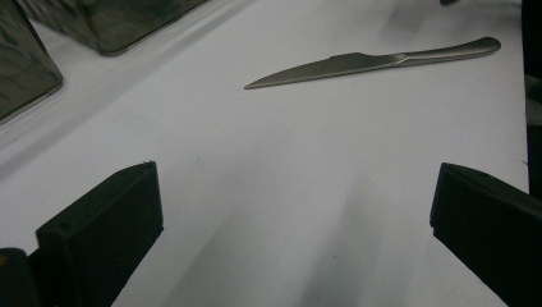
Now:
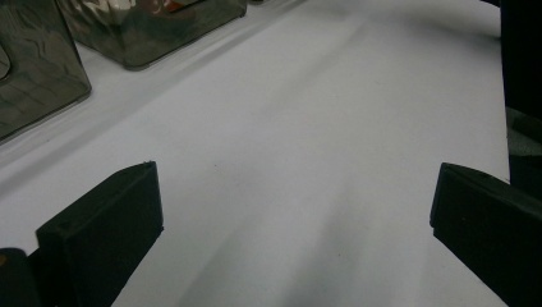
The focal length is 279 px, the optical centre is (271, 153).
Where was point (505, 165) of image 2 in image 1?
[523, 145]
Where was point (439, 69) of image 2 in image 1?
[449, 39]
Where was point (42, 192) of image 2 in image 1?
[9, 197]
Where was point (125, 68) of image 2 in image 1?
[101, 54]
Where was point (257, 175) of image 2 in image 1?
[244, 169]
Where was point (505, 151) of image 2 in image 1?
[524, 129]
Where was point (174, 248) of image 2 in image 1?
[152, 254]
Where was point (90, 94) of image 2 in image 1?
[61, 85]
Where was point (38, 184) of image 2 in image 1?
[5, 189]
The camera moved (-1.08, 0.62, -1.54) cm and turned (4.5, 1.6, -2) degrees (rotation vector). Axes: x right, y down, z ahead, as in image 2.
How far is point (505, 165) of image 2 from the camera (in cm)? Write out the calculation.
Match in image 1: (523, 145)
Lens distortion: small
Without the rotation = (523, 145) rotated by (-4.5, -1.6, 2) degrees = (509, 175)
Disparity in y = 175 − 165 = 10 px
Pixels from centre = 175 − 153 = 22 px
Depth = (focal length × move down − pixels from centre × move ahead) ÷ disparity = (279 × 0.62 − 22 × (-1.54)) ÷ 10 = (172.98 − (-33.88)) ÷ 10 = 206.86 ÷ 10 = 20.7 cm
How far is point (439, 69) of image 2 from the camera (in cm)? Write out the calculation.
Match in image 1: (449, 39)
Lens distortion: small
Without the rotation = (449, 39) rotated by (-4.5, -1.6, 2) degrees = (437, 71)
Disparity in x = 437 − 439 = -2 px, too small to triangulate
Depth ≈ 27.7 cm
